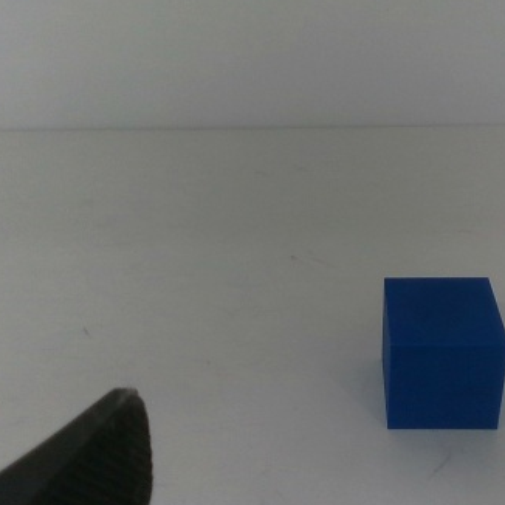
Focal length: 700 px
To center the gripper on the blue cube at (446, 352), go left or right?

Right.

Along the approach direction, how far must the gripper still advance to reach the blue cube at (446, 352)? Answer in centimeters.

Roughly 16.3 cm.

